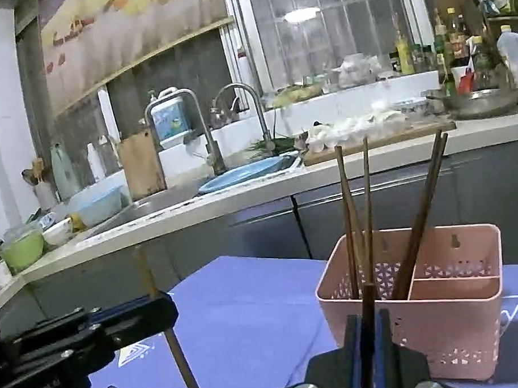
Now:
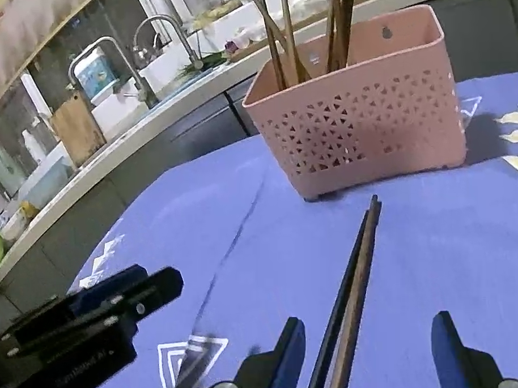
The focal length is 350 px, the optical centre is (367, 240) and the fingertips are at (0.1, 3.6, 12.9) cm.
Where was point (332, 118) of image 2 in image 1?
[390, 331]
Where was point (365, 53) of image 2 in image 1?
[432, 259]
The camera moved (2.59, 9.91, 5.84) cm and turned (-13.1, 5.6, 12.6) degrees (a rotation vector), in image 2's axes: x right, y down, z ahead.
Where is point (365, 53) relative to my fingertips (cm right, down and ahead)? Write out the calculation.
In image 1: (432, 259)
Lens distortion: too large to triangulate
Depth ≈ 29.2 cm
Right of the camera ≈ -0.2 cm
Down from the camera ≈ -17.4 cm
Offset = (right, down, depth) - fingertips = (-0.2, -17.4, 29.2) - (0.1, 3.6, 12.9) = (-0.3, -21.0, 16.3) cm
Would the fingertips close on that exact spot? no
